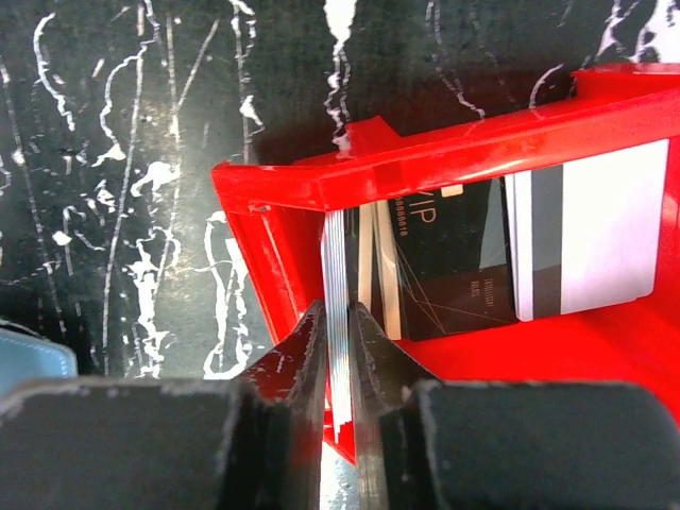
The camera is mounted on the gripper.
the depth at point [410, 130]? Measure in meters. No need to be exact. 0.17 m
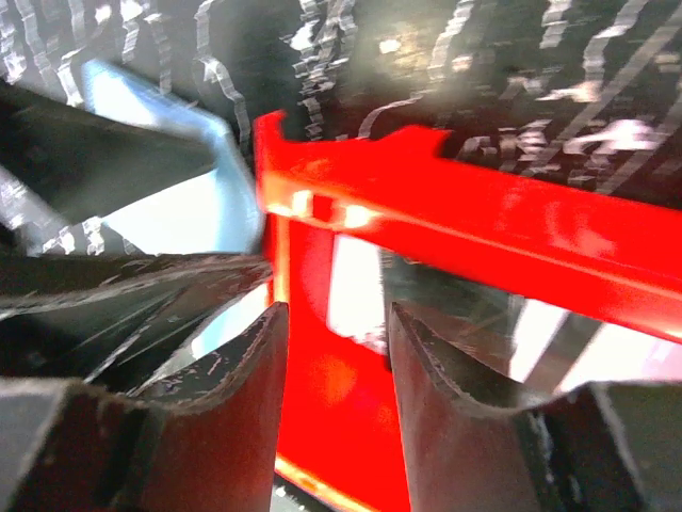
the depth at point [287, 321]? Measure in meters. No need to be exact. 0.14 m
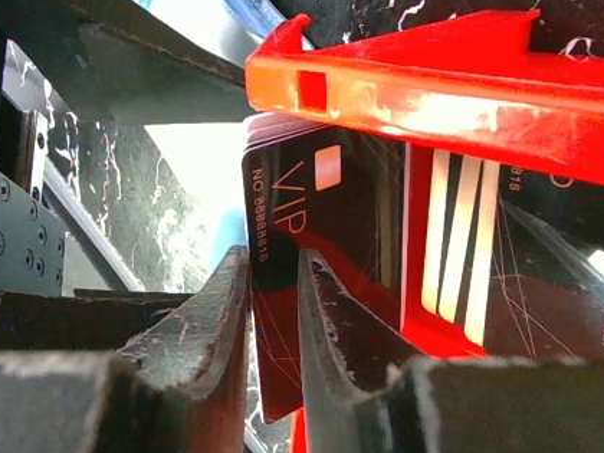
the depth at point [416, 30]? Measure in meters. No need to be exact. 0.13 m
